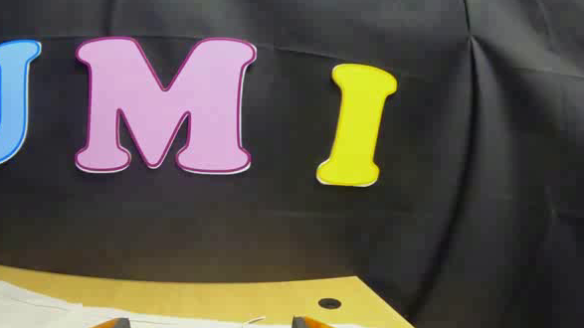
From where the picture was taken, the spot at pixel (7, 129) is about 440 mm away.
As the crow flies, the spot at pixel (207, 314) to the spot at pixel (48, 219) is 415 mm.
Relative to the camera, the spot at pixel (48, 219) sits at a depth of 517 mm.
Measured in 3D, the distance from the spot at pixel (276, 94) to the spot at pixel (254, 264) is 431 mm.
The distance from the camera to the spot at pixel (254, 264) comes out to 700 mm.
The photo places the spot at pixel (166, 21) at a depth of 506 mm.
The distance of the spot at pixel (7, 129) from the spot at pixel (324, 224) is about 735 mm.
The depth of the spot at pixel (276, 94) is 614 mm.
